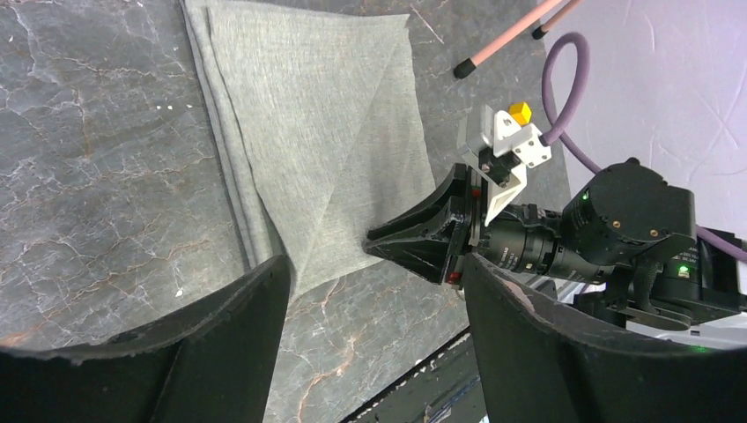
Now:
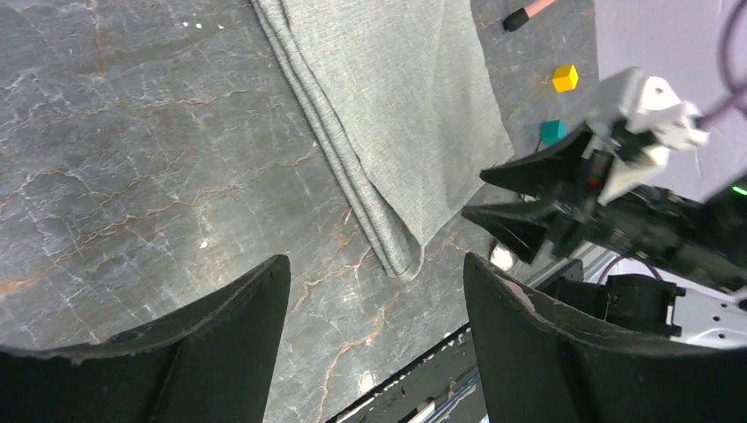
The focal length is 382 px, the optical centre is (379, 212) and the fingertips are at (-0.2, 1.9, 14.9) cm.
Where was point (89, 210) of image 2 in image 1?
[77, 270]
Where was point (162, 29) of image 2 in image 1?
[138, 114]
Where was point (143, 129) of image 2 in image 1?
[123, 198]
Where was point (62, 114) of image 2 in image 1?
[54, 192]
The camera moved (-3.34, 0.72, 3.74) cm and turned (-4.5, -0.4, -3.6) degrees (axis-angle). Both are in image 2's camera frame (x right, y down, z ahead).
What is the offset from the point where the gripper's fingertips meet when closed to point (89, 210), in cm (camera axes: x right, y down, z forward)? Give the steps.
Same point in image 1: (77, 270)
Lens distortion: small, but the point shifts too little to triangulate reliably
Depth by eye ≈ 19.4 cm
Right of the camera ≈ -14.9 cm
Down from the camera ≈ -0.1 cm
From the fingertips = (right, down, depth) - fingertips = (-14.9, -0.1, 19.4) - (-0.2, 1.9, 14.9) = (-14.7, -2.0, 4.5) cm
Between the fingers? no
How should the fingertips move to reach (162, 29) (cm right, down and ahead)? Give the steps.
Same point in image 1: (138, 114)
Lens distortion: small
Without the rotation = (138, 114) rotated by (4.5, 0.4, 3.6) degrees = (143, 66)
Shift in y = 66 - 29 = 37 px
Pixels from centre = 66 - 212 = -146 px
Depth = (focal length · move down - pixels from centre · move ahead) / shift = (382 · 0.72 - (-146) · 3.74) / 37 = (275.04 - (-546.04)) / 37 = 821.08 / 37 = 22.2 cm
Right of the camera ≈ -12.8 cm
Down from the camera ≈ -10.8 cm
From the fingertips = (right, down, depth) - fingertips = (-12.8, -10.8, 22.2) - (-0.2, 1.9, 14.9) = (-12.6, -12.7, 7.3) cm
Between the fingers? no
